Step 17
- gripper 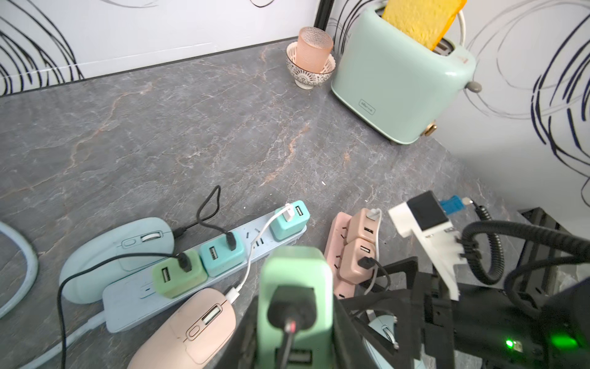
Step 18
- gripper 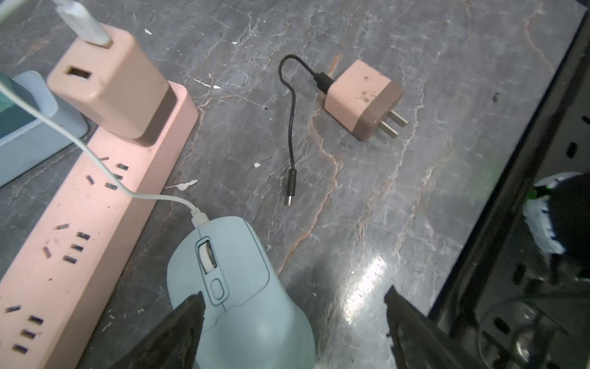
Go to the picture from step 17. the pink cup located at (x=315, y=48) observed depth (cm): 41.5
